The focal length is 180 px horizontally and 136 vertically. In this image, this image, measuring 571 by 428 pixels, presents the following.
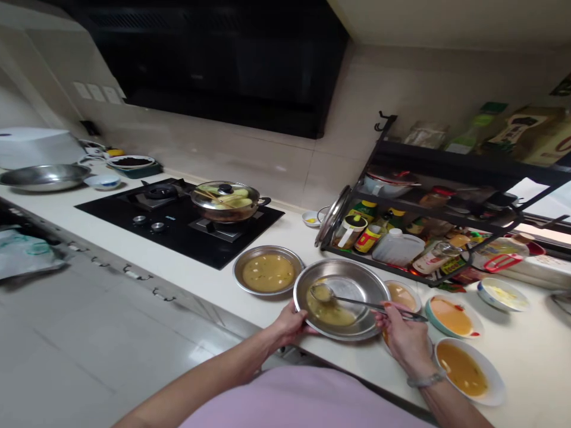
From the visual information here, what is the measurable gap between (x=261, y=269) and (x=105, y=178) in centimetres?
107.1

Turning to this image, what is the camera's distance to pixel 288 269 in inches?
23.78

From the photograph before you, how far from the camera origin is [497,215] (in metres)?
0.43

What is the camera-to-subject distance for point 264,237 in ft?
2.54

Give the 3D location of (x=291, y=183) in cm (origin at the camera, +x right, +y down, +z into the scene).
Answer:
(3.9, -23.8, 108.7)

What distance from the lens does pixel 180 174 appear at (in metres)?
1.10

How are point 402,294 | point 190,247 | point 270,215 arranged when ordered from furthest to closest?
point 270,215 → point 190,247 → point 402,294

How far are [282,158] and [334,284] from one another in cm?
92.5

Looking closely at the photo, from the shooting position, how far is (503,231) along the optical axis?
1.418ft

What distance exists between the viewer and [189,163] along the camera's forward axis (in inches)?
49.22

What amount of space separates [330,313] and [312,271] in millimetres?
149

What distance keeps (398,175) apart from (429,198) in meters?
0.12

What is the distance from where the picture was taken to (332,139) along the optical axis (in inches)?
24.93

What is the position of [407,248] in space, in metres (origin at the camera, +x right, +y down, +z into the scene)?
(0.409, 0.151, 0.585)

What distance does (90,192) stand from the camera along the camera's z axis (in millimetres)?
957

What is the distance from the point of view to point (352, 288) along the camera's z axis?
1.798ft

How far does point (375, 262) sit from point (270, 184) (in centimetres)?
76.7

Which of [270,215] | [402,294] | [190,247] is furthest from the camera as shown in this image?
[270,215]

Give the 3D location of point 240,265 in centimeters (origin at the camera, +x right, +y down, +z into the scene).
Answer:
(-14.1, 22.0, 59.6)

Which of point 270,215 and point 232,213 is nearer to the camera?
point 232,213

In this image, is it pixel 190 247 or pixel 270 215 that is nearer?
pixel 190 247

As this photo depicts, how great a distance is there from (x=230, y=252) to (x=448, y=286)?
0.77 meters
